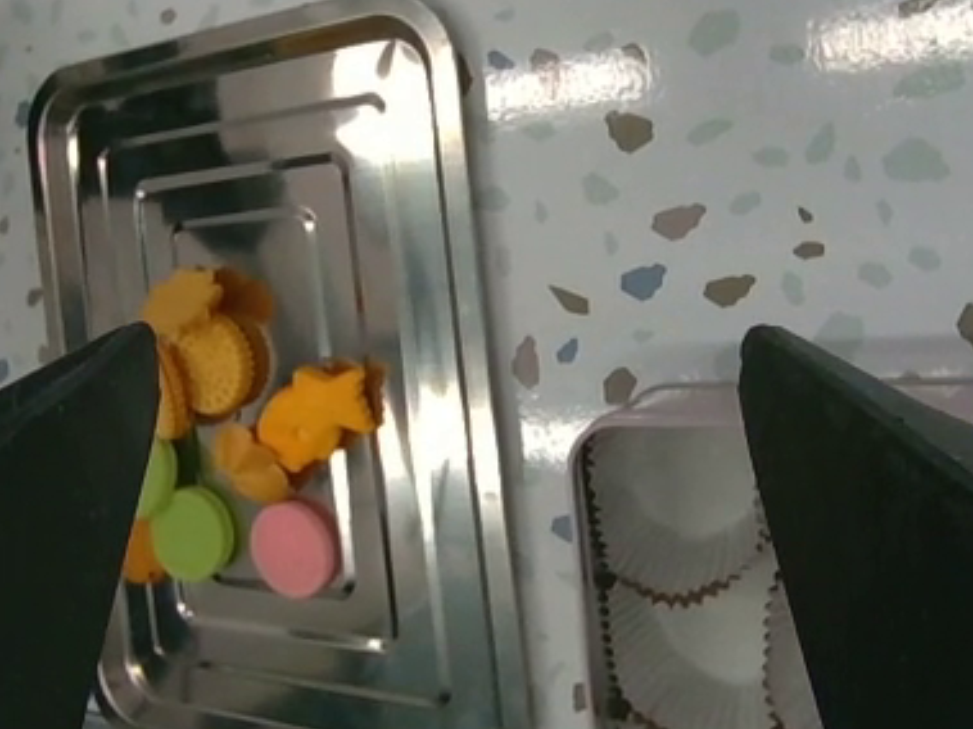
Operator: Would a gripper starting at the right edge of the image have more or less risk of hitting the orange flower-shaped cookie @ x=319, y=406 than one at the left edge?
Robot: less
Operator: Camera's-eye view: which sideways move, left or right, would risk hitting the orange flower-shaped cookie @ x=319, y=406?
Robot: left
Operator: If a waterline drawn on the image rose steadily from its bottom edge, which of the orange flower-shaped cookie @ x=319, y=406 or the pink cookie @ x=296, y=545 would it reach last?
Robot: the orange flower-shaped cookie
